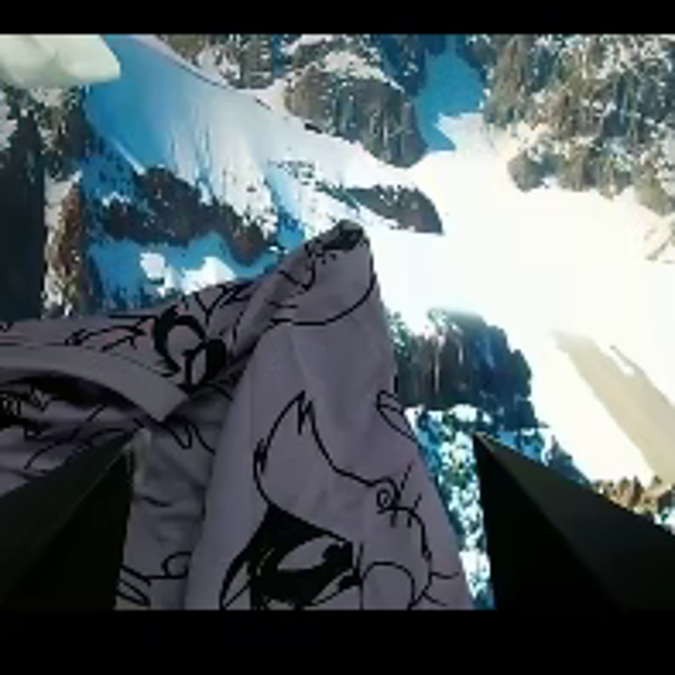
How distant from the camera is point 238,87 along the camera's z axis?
1.853ft

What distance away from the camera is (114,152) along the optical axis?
0.554m

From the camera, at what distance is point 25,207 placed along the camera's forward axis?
0.542 metres

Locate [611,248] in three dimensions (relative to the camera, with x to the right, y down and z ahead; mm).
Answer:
(176, -57, 517)

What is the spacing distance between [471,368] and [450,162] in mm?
145

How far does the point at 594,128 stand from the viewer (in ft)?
1.783

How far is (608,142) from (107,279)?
348mm

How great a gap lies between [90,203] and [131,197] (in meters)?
0.029

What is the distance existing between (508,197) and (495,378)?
0.411ft

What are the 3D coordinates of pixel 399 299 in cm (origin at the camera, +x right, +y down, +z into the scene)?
(4.0, -2.4, 51.4)

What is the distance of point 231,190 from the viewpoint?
1.777ft

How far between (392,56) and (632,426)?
30.1 cm

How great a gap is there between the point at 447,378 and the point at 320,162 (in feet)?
0.571

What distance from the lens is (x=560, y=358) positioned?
1.630 ft

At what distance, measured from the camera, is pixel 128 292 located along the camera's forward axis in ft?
1.712

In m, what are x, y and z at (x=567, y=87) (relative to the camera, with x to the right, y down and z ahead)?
(0.157, -0.171, 0.553)

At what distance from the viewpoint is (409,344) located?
50.4 centimetres

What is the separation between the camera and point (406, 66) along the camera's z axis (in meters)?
0.564
